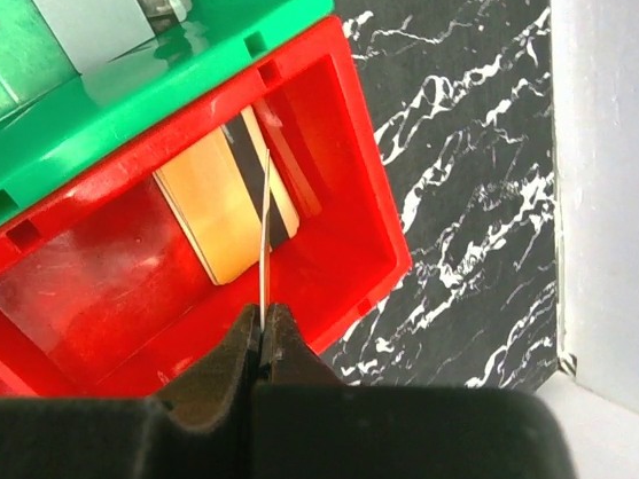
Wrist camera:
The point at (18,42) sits 0.179 m from the camera.
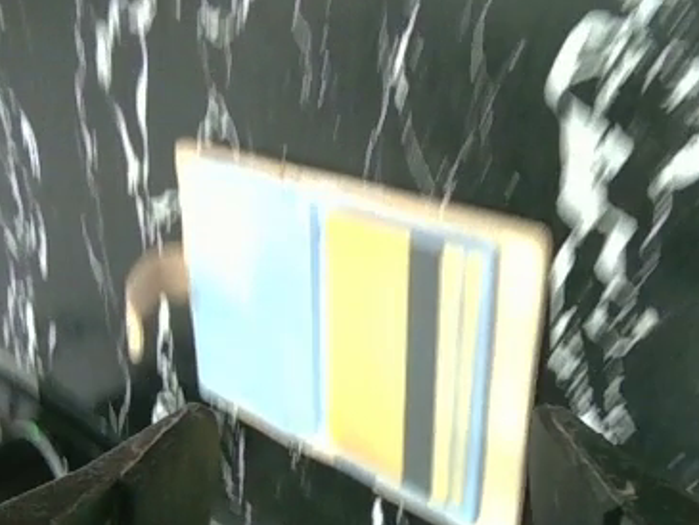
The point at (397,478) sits 0.278 m from the camera.
